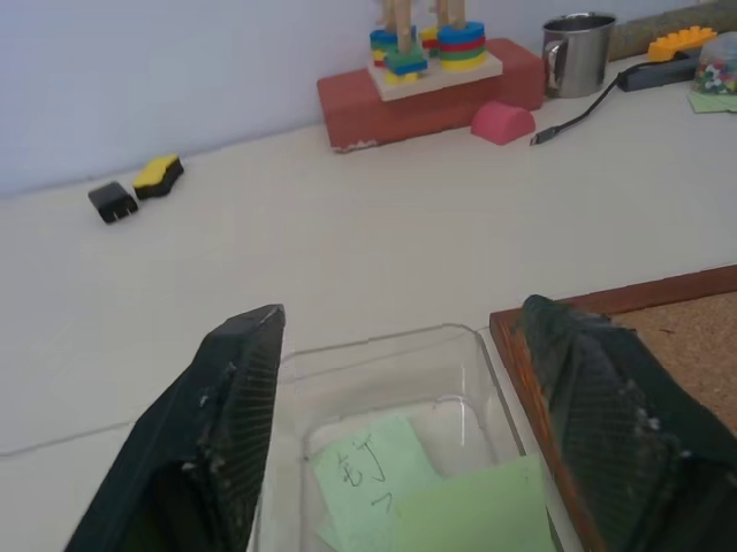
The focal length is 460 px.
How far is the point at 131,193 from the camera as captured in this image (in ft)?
1.836

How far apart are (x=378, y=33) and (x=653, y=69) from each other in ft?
1.072

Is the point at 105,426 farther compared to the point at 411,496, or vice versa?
the point at 105,426

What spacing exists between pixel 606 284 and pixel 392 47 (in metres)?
0.362

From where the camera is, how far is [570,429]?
0.267 ft

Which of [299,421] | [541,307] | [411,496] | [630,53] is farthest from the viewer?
[630,53]

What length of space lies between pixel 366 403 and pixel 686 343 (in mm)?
175

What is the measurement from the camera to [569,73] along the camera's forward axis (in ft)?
1.724

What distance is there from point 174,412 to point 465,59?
0.504m

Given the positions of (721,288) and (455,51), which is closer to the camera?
(721,288)

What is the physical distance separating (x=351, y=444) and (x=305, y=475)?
2.9 centimetres

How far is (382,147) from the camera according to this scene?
52.7cm

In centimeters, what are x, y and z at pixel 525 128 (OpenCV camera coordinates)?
(17.3, -16.6, 49.2)

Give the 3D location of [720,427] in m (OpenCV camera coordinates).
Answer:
(0.048, 0.020, 0.061)

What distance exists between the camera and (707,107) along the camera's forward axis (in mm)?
463

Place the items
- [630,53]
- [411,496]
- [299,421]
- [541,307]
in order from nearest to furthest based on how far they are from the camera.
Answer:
[541,307], [411,496], [299,421], [630,53]

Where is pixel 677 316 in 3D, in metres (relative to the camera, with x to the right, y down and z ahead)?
(0.174, 0.021, 0.251)

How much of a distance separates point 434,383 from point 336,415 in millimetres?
58

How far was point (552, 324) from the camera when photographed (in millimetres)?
88

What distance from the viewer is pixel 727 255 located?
0.959 ft

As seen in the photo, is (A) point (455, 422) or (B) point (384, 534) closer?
(B) point (384, 534)

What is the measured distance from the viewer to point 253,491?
75 mm

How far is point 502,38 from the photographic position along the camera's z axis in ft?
1.908
